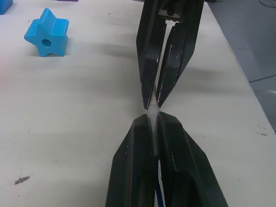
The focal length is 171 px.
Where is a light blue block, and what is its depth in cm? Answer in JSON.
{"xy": [46, 34], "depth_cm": 14.0}
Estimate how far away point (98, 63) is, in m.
0.155
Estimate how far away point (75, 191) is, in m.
0.091
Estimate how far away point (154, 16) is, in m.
0.100
